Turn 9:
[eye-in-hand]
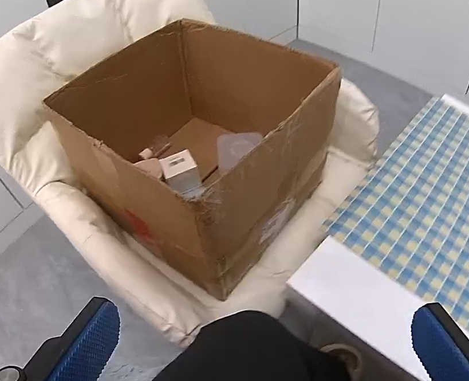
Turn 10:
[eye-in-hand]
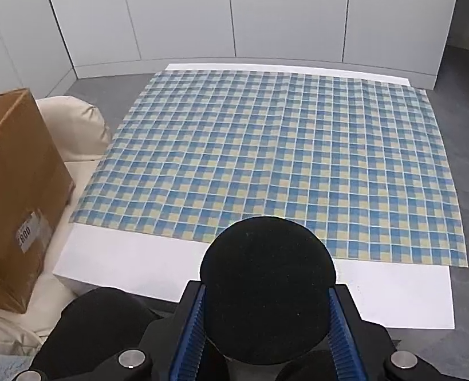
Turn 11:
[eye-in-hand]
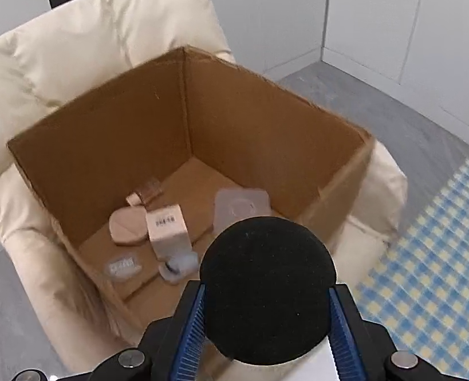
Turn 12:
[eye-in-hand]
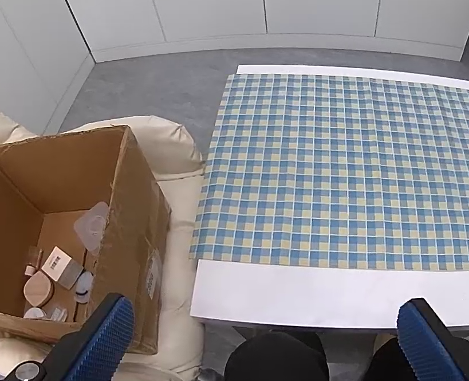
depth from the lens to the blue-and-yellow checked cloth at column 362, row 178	574 millimeters.
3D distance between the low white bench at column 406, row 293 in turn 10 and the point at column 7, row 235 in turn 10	544 millimeters.
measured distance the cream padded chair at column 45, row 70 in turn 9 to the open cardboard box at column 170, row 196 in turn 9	393 millimeters.
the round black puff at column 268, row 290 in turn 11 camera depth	117 millimeters.
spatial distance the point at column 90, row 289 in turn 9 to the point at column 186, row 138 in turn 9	584 millimeters.
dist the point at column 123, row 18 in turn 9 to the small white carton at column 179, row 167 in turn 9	326 millimeters.
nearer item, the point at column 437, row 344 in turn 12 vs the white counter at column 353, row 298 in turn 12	The point at column 437, row 344 in turn 12.
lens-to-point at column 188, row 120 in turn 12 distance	1331 millimeters.
